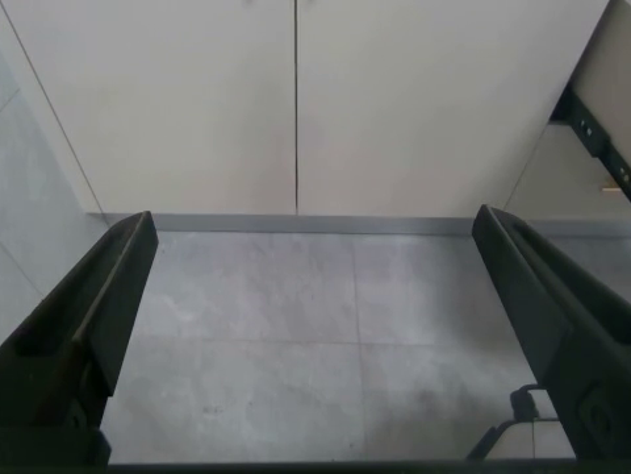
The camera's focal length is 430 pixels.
Tell me how far into the scene the cabinet doors near (x=297, y=107) sits, measured from the camera. Measure in inches. No need to be exact. Digits only.

28

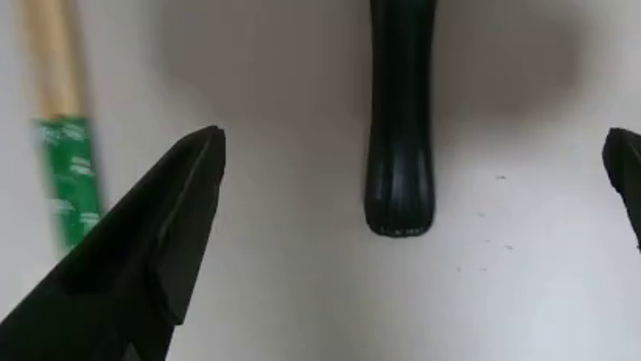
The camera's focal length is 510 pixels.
Tell me how far into the scene the chopsticks near (x=49, y=61) sits, measured from the camera. Measure in inches. No need to be exact. Digits only.

6

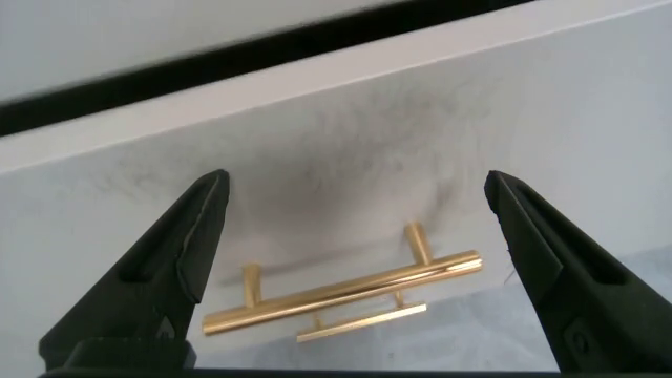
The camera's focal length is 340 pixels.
Tell me how far into the scene the surface at (x=43, y=66) sits, measured from the camera. Measure in inches. No need to be exact. Digits only.

5

